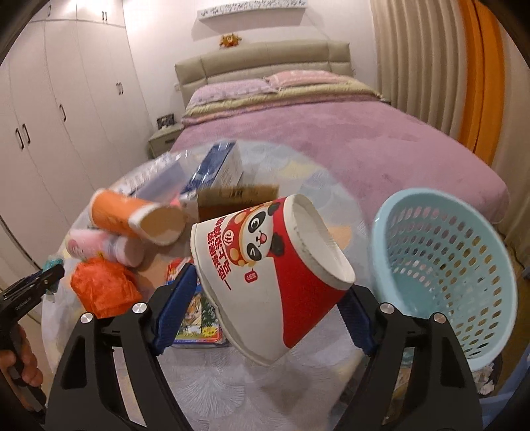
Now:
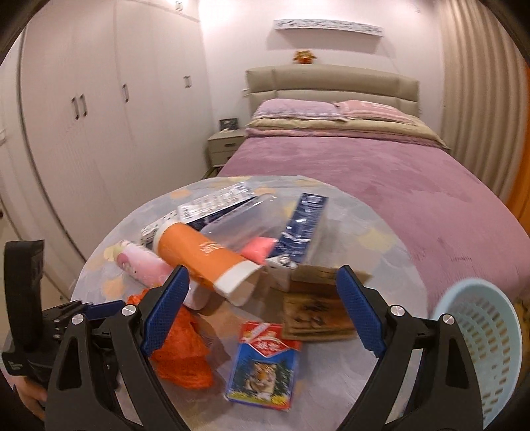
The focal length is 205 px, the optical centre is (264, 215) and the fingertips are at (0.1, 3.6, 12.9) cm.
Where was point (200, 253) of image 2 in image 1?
[119, 203]
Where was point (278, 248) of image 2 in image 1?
[188, 187]
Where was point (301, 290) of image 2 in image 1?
[212, 216]
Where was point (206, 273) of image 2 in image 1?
[122, 215]
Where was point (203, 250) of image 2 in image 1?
[122, 201]
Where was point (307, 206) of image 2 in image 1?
[217, 152]
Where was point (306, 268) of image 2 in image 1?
[205, 191]
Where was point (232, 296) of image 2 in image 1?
[141, 227]
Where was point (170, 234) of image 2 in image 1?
[97, 199]
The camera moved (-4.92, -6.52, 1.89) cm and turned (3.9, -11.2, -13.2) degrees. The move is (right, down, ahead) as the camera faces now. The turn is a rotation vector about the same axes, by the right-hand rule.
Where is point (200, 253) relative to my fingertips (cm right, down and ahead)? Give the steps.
In image 1: (119, 203)
Lens distortion: too large to triangulate
Depth by eye ≈ 18.2 cm
Right of the camera ≈ -6.0 cm
Down from the camera ≈ 3.6 cm
From the fingertips = (right, down, depth) − fingertips = (-6.0, 3.6, 18.2) − (0.1, 3.6, 12.9) = (-6.1, 0.0, 5.3) cm
Between the fingers? no
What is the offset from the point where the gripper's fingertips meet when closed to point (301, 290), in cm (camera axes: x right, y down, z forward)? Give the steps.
In image 1: (212, 216)
Lens distortion: too large to triangulate
Depth by eye ≈ 19.0 cm
Right of the camera ≈ 3.7 cm
Down from the camera ≈ 7.4 cm
From the fingertips = (right, down, depth) − fingertips = (3.7, 7.4, 19.0) − (0.1, 3.6, 12.9) = (3.6, 3.8, 6.1) cm
Between the fingers? no
